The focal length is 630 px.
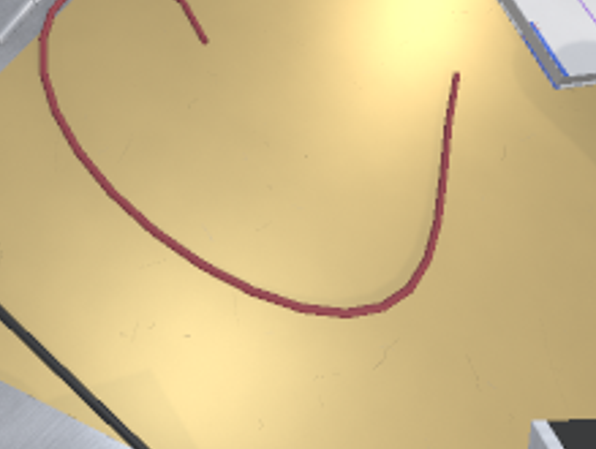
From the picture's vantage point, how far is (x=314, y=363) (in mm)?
238

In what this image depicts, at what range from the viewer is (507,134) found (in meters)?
0.305

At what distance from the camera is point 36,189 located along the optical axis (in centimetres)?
25.0

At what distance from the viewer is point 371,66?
0.312m

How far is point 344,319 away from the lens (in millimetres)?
247

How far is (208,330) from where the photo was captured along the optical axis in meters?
0.236

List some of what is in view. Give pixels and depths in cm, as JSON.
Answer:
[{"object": "book", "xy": [578, 6], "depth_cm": 34.5}]

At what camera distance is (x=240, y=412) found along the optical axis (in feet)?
0.741
